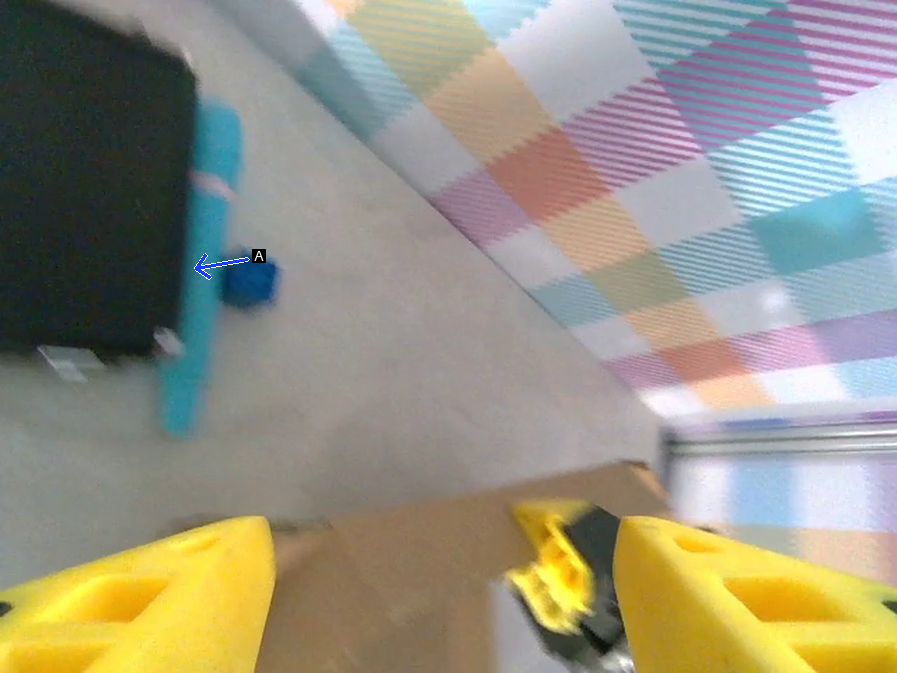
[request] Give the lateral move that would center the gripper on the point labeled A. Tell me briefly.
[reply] My estimate is 16.3 cm left.
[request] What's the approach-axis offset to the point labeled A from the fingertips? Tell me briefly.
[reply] About 28.3 cm, forward only.
